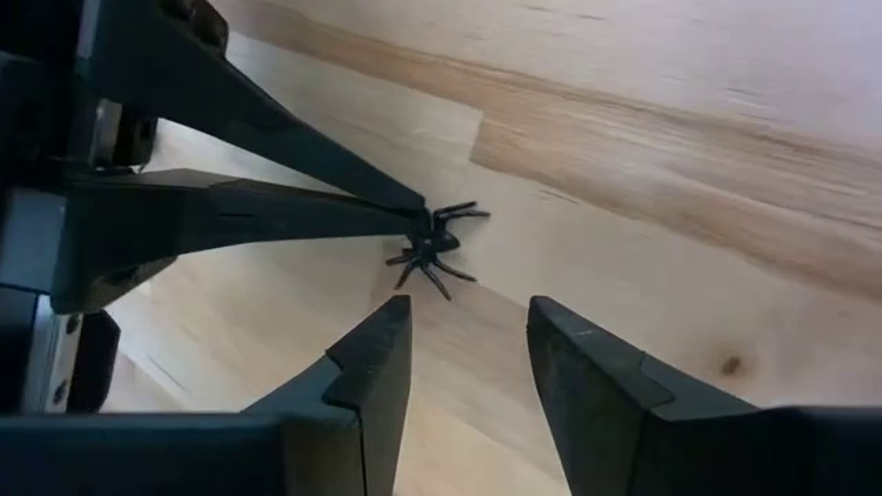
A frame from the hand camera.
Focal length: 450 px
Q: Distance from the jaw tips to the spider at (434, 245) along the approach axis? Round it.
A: 2 cm
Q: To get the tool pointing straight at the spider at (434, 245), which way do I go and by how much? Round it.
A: Left by 1 cm; up by 1 cm
